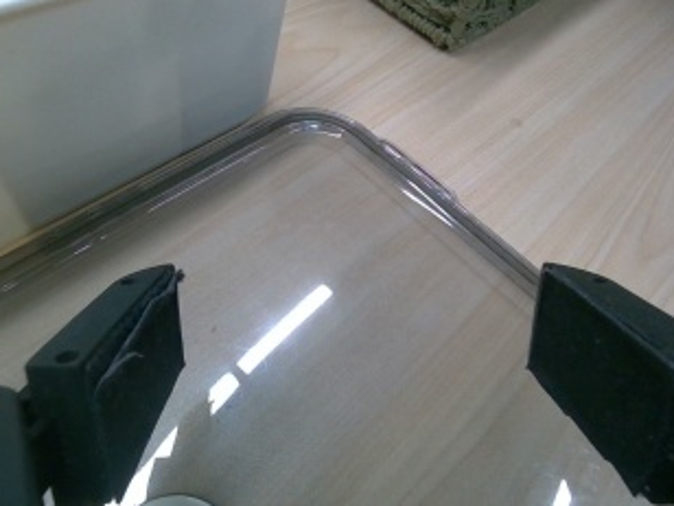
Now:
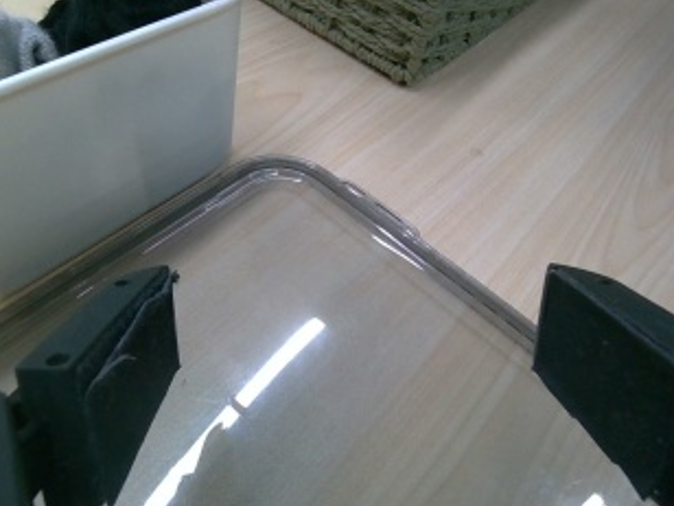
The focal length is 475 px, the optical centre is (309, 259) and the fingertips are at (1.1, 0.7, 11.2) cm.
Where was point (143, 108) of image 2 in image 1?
[191, 39]
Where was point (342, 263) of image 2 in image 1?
[376, 223]
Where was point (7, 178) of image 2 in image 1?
[45, 98]
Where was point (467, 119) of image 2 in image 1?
[507, 89]
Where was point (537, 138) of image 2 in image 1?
[578, 114]
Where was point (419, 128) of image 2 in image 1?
[458, 93]
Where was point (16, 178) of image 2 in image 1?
[54, 100]
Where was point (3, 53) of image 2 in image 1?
out of view
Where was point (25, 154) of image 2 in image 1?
[64, 74]
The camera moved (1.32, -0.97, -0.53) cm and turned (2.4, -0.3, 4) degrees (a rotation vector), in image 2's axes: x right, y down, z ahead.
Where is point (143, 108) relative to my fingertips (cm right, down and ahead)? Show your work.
Same point in image 1: (191, 39)
Lens distortion: small
Corrected for the turn = (191, 39) rotated by (-2.4, 0.3, -4) degrees = (182, 71)
Shift in x = 182 − 143 = 39 px
Pixels from centre = 182 − 309 = -127 px
Depth = (focal length × move right − pixels from centre × move ahead) ÷ shift = (475 × 1.32 − (-127) × (-0.53)) ÷ 39 = (627 − 67.31) ÷ 39 = 559.69 ÷ 39 = 14.4 cm
Right of the camera = (x − centre x) × depth ÷ focal length = (143 − 309) × 14.4 ÷ 475 = -5.0 cm
Down from the camera = (y − centre y) × depth ÷ focal length = (108 − 259) × 14.4 ÷ 475 = -4.6 cm
From the fingertips = (right, down, depth) − fingertips = (-5.0, -4.6, 14.4) − (1.1, 0.7, 11.2) = (-6.1, -5.3, 3.2) cm
Would the fingertips close on that exact spot? no
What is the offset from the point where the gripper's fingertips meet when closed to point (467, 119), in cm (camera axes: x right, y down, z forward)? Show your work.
Same point in image 1: (507, 89)
Lens distortion: small
Corrected for the turn = (507, 89) rotated by (-2.4, 0.3, -4) degrees = (496, 98)
Shift in x = 496 − 467 = 29 px
Pixels from centre = 496 − 309 = 187 px
Depth = (focal length × move right − pixels from centre × move ahead) ÷ shift = (475 × 1.32 − 187 × (-0.53)) ÷ 29 = (627 − (-99.11)) ÷ 29 = 726.11 ÷ 29 = 25.0 cm
Right of the camera = (x − centre x) × depth ÷ focal length = (467 − 309) × 25.0 ÷ 475 = 8.3 cm
Down from the camera = (y − centre y) × depth ÷ focal length = (119 − 259) × 25.0 ÷ 475 = -7.4 cm
From the fingertips = (right, down, depth) − fingertips = (8.3, -7.4, 25.0) − (1.1, 0.7, 11.2) = (7.2, -8.1, 13.8) cm
Would the fingertips close on that exact spot? no
